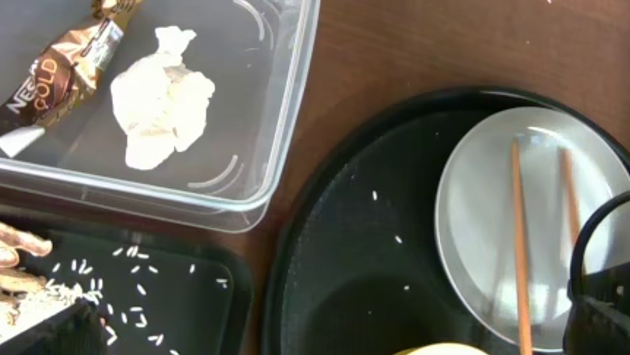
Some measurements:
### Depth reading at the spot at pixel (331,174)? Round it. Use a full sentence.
The camera is separated from the spot at pixel (331,174) by 0.35 metres.

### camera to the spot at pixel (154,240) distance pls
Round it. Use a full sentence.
Relative to the camera, the spot at pixel (154,240) sits at a depth of 0.32 metres.

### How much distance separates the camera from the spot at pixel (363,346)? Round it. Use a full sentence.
Along the camera's viewing axis, the spot at pixel (363,346) is 0.34 metres out.

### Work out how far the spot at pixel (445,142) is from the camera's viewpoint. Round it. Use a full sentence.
The picture puts the spot at pixel (445,142) at a depth of 0.38 metres.

